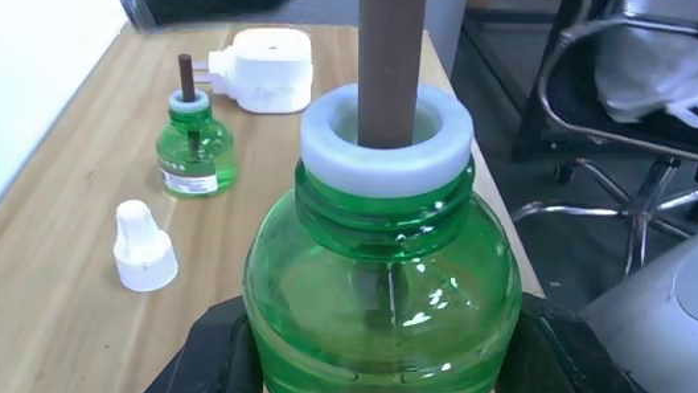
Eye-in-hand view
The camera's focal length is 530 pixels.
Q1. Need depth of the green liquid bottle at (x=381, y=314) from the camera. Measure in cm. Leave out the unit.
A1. 6.9

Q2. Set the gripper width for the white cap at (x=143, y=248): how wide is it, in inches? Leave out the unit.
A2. 1.0

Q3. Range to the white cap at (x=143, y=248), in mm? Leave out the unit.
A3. 230

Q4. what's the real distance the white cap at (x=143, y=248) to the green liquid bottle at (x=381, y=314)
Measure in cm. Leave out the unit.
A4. 18.4

